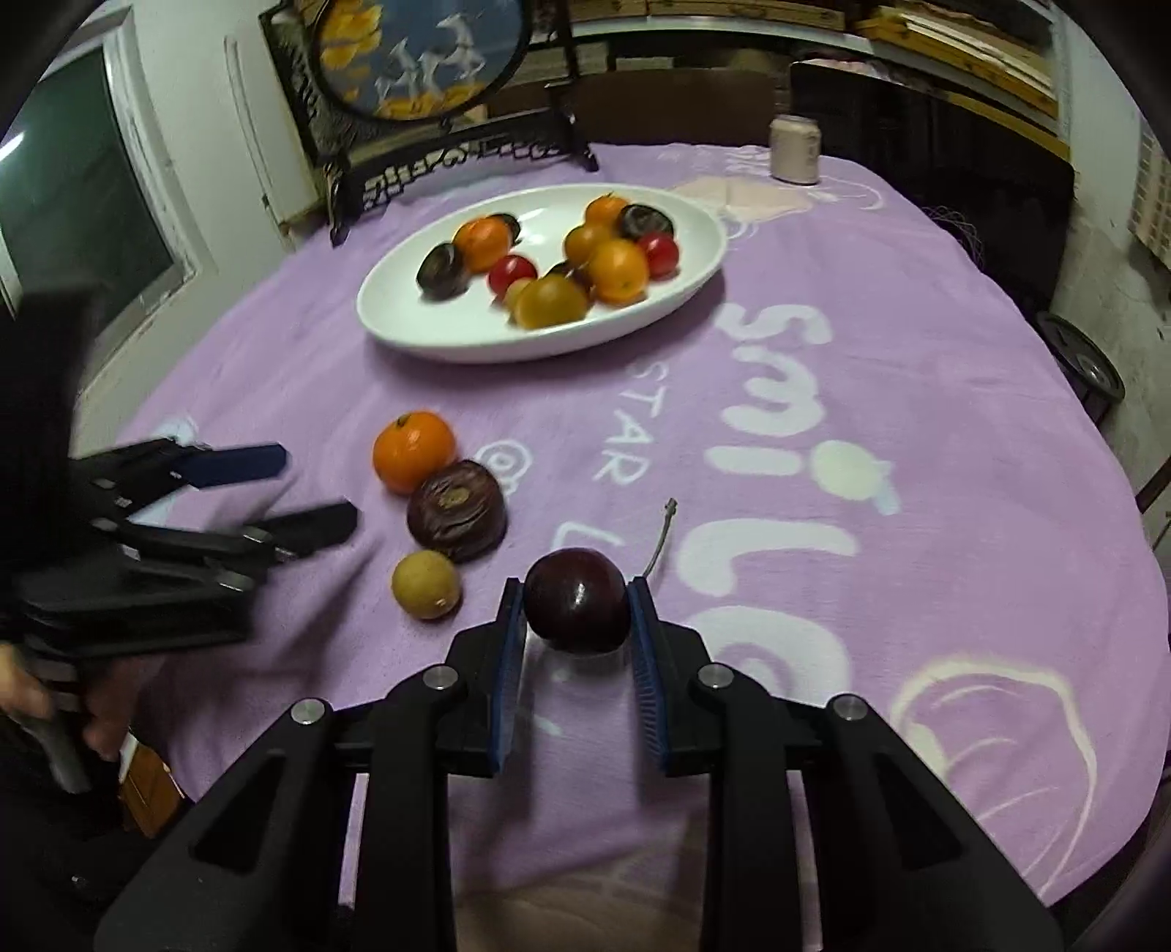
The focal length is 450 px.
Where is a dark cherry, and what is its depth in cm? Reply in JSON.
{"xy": [575, 593], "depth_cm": 10.8}
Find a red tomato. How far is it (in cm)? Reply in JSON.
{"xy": [660, 249], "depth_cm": 25.0}
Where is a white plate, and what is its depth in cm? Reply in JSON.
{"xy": [404, 322], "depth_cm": 27.3}
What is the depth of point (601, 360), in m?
0.23
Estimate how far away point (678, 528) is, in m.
0.16
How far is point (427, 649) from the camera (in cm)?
14.5
